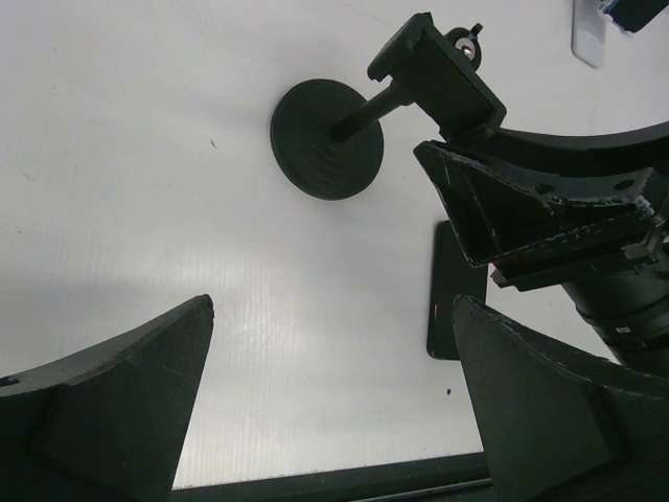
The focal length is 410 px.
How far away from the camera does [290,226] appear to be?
36.1 cm

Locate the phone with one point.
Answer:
(452, 298)

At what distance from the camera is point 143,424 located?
9.6cm

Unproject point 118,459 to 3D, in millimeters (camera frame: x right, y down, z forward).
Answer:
(-46, 43, 85)

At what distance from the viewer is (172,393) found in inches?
4.45

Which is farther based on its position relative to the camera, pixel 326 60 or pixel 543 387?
pixel 326 60

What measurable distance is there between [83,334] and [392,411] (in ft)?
0.900

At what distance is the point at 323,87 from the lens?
0.369 m

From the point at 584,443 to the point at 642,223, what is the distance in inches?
5.36

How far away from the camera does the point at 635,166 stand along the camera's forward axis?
0.201m

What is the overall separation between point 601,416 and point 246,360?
0.301m

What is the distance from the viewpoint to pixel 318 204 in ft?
1.232

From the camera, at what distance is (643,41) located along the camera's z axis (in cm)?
66.4

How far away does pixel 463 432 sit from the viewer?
0.435 metres

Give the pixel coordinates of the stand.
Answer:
(326, 136)

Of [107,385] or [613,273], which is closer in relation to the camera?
[107,385]

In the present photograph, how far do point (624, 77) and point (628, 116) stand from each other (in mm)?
61

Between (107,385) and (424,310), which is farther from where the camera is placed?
(424,310)

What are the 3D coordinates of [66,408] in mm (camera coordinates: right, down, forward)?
(-46, 26, 69)
